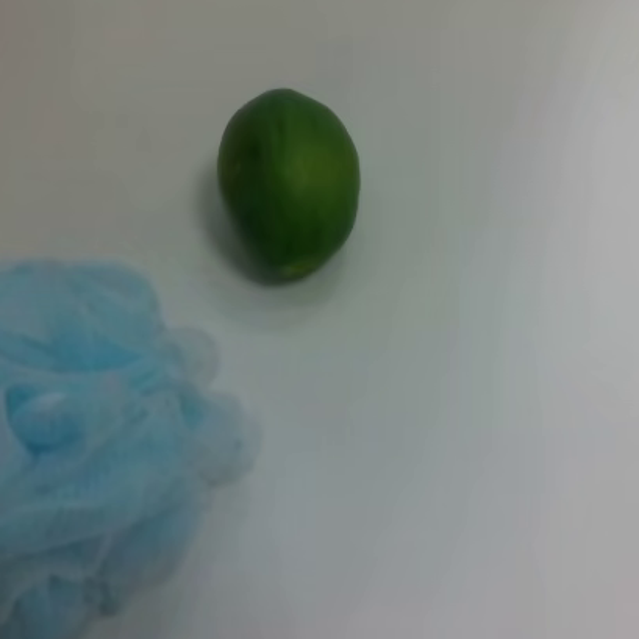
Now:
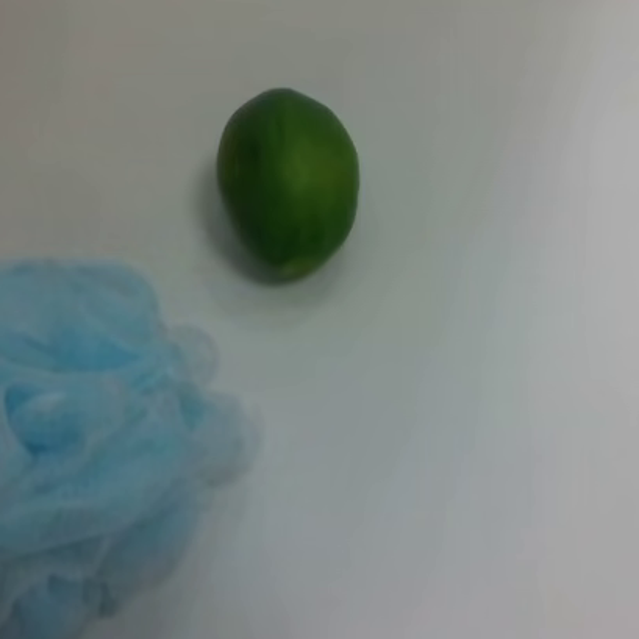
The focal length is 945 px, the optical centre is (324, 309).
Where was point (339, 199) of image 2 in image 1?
moved
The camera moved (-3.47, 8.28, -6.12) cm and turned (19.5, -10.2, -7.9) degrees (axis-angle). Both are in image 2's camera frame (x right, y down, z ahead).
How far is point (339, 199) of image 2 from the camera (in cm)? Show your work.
In image 1: it moved, so can't triangulate
Estimated depth ≈ 32.2 cm
